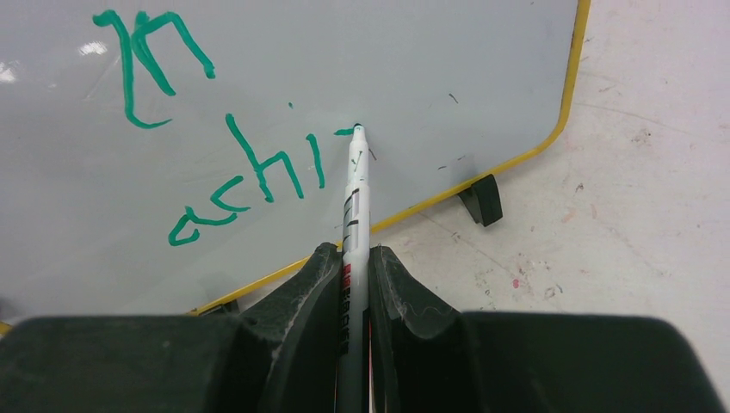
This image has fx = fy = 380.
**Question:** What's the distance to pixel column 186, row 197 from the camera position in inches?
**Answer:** Approximately 6.2 in.

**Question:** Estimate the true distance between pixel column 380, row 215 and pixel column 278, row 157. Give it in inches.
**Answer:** Approximately 2.7 in.

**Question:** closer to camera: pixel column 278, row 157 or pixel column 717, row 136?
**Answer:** Pixel column 278, row 157.

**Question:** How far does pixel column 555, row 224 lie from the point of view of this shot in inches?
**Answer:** Approximately 9.0 in.

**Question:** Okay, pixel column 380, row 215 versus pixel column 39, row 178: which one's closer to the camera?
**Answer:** Pixel column 39, row 178.

